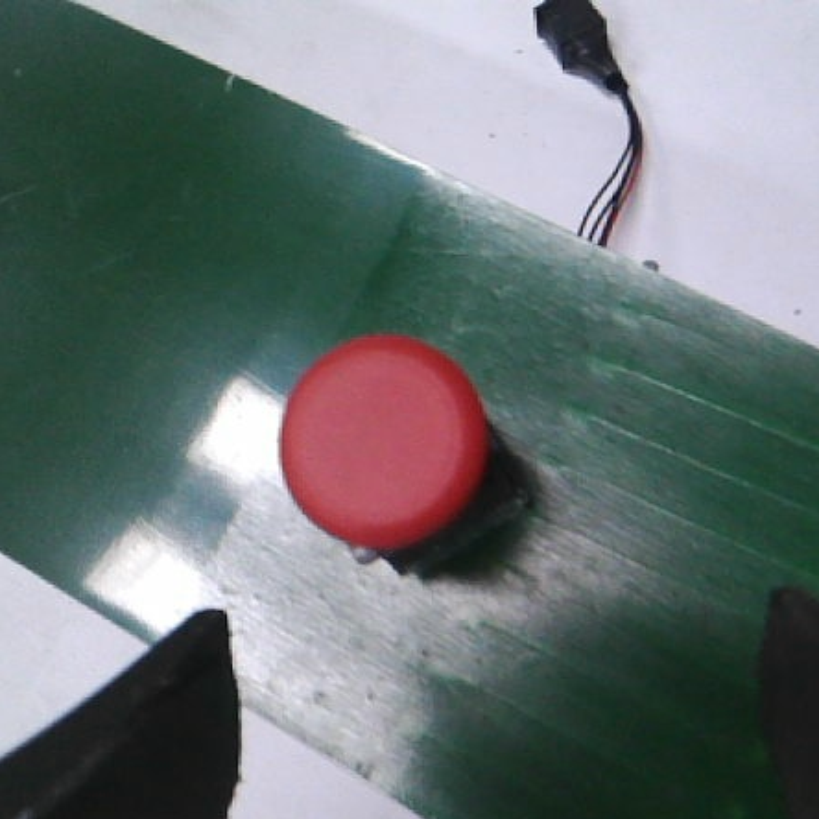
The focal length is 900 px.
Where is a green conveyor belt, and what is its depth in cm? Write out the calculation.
Location: (172, 235)
Edges: (324, 751), (567, 235)
Size in pixels = √((567 − 324)² + (751 − 235)²) = 570 px
Real size ≈ 14.4 cm
Depth = focal length × real size ÷ size in pixels = 900 × 14.4 ÷ 570 = 22.7 cm
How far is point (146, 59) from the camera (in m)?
0.26
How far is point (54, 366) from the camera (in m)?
0.24
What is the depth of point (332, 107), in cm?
32.8
